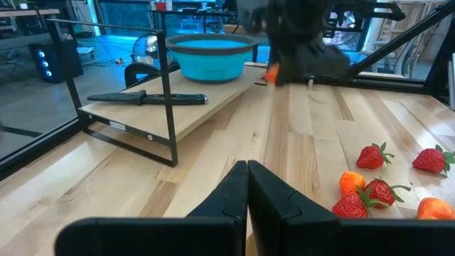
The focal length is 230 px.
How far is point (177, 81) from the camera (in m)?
0.50
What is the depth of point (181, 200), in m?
0.28
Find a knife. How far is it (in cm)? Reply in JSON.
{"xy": [138, 98], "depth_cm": 39.2}
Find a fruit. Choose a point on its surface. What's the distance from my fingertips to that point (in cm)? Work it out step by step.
Where the fingertips would meet: pixel (250, 170), depth ≈ 11.0 cm
Fruit: pixel (372, 159), depth ≈ 32.7 cm
Forward = object depth − fingertip depth = 32.7 − 11.0 = 21.7 cm
Right of the fingertips ≈ 19.5 cm
Down from the fingertips ≈ 2.3 cm
Total distance = √(forward² + right² + down²) = √(21.7² + 19.5² + 2.3²) = 29.3 cm
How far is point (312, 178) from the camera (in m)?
0.32
